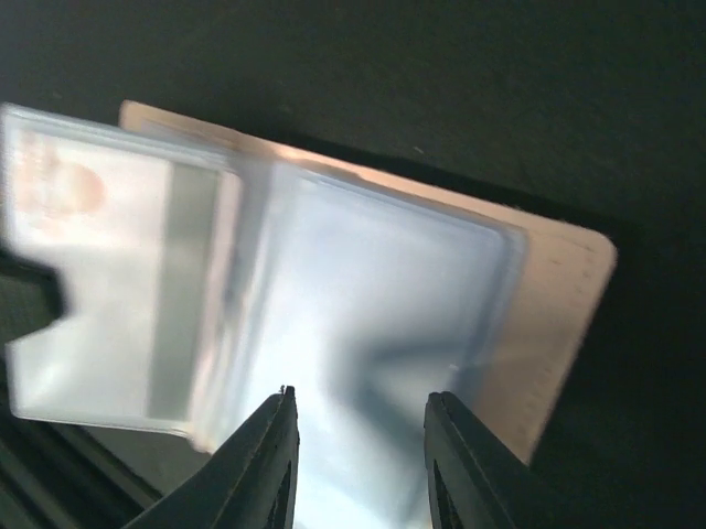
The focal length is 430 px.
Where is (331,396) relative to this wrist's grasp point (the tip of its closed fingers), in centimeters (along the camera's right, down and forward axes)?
(-0.7, 0.2, 2.1)

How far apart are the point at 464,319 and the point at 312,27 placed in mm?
94

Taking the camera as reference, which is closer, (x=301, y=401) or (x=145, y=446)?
(x=301, y=401)

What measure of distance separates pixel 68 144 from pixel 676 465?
0.148m

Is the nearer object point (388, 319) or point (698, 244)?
point (698, 244)

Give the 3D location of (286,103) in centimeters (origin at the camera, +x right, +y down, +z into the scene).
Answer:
(-1.9, -4.9, 13.1)

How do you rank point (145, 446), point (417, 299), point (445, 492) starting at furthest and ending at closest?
1. point (145, 446)
2. point (417, 299)
3. point (445, 492)

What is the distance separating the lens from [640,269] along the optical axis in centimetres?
8.7

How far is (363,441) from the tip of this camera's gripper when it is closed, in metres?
0.021

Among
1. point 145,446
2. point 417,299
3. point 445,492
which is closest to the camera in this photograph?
point 445,492

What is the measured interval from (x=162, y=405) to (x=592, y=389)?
4.72 inches

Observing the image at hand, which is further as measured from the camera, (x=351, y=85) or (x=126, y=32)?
(x=126, y=32)

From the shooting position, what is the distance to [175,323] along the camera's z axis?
4.86 inches

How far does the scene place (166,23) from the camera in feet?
0.518

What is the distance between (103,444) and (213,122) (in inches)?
5.62

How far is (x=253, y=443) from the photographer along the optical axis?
0.068 meters

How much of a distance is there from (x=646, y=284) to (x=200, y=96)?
143 millimetres

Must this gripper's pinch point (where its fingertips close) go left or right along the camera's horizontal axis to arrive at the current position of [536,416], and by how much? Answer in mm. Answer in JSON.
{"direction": "right", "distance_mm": 38}

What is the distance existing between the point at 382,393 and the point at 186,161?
0.248 feet

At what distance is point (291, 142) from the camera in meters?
0.130

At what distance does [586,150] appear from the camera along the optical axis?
0.091 meters

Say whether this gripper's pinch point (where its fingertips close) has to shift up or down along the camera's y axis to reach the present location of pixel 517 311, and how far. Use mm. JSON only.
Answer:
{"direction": "up", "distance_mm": 23}

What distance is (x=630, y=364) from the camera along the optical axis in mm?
88

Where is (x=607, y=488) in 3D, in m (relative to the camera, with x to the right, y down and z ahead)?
(0.055, 0.047, 0.090)

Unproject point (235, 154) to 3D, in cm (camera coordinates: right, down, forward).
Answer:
(-3.0, -2.9, 11.3)

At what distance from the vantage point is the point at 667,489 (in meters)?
0.085

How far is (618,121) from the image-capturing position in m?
0.088
